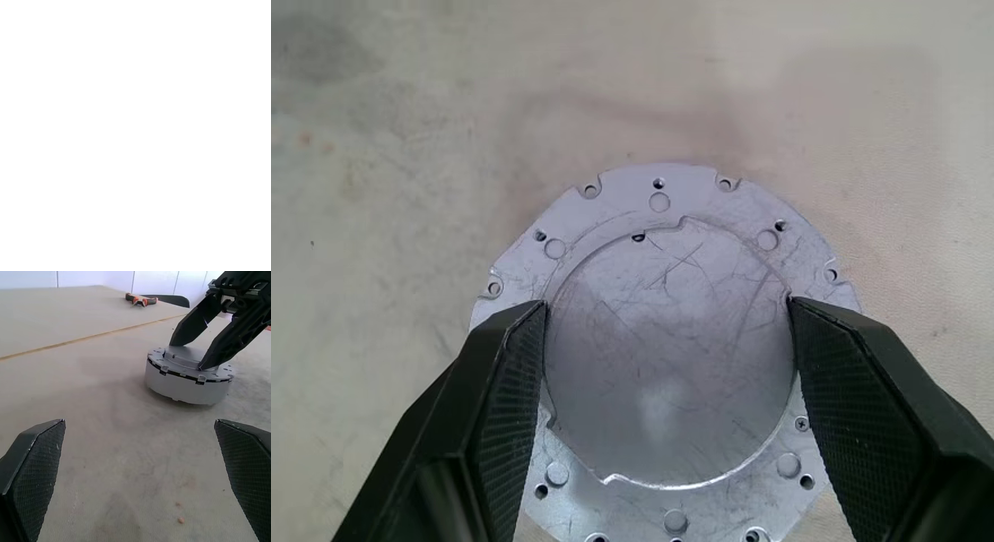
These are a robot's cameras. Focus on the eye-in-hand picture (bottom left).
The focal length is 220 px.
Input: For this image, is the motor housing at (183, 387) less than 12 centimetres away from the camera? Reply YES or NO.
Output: NO
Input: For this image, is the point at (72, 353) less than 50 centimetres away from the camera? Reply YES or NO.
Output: YES
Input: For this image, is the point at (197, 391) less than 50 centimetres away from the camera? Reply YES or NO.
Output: YES
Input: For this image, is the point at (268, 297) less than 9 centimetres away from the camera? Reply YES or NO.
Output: NO
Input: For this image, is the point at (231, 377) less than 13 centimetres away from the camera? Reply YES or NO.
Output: NO
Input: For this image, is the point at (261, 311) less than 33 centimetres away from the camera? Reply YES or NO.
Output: YES
